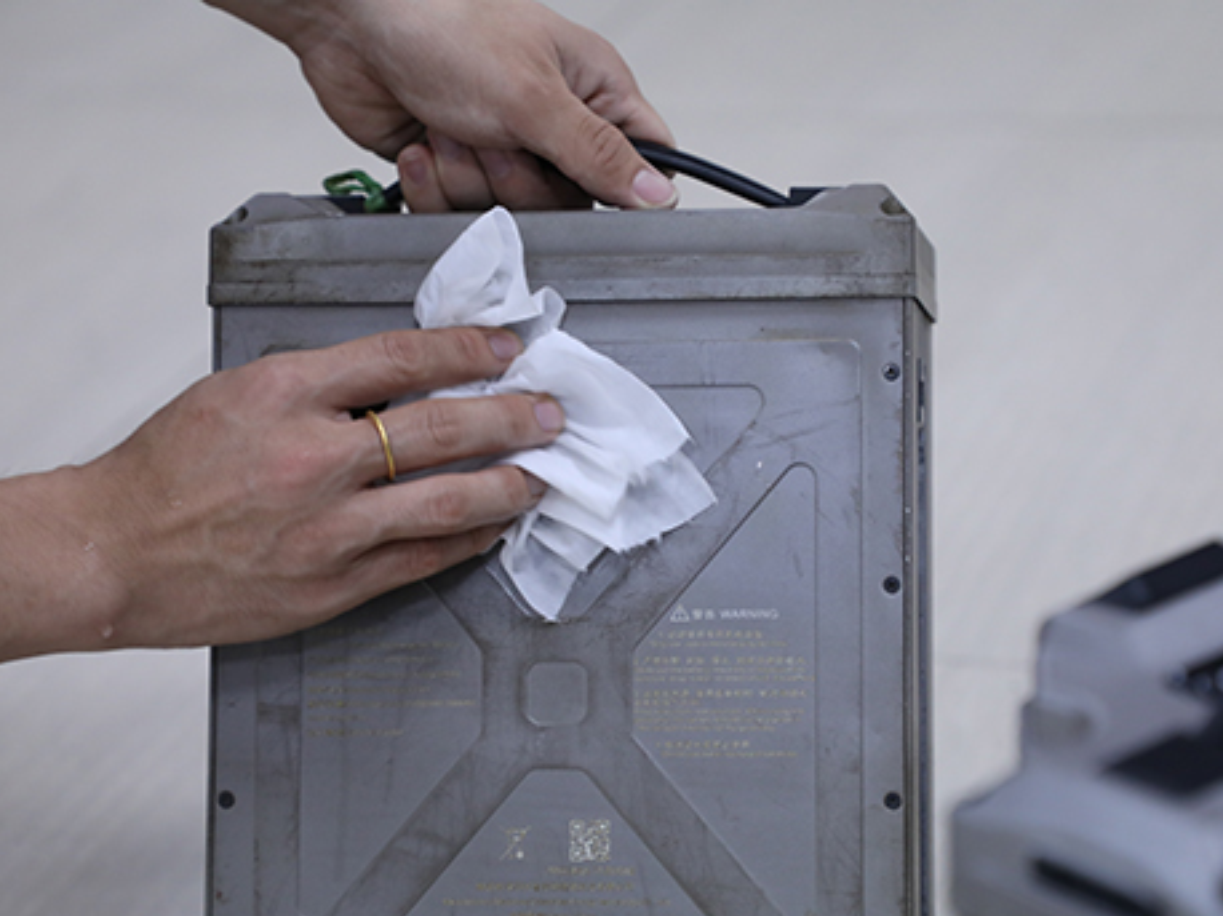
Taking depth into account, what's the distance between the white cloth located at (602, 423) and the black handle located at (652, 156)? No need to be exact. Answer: I get 117 mm.
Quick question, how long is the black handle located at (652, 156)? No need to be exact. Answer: Approximately 179 mm.
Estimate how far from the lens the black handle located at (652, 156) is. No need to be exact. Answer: I'd estimate 602 mm.
